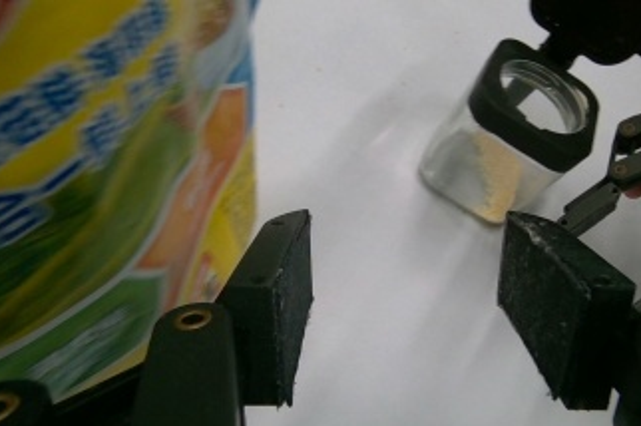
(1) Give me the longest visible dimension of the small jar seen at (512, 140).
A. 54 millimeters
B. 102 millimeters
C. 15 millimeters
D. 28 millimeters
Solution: B
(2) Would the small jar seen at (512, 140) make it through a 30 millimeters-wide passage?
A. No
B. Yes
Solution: A
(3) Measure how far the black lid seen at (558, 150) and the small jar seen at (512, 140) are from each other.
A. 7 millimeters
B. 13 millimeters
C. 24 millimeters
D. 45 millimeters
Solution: C
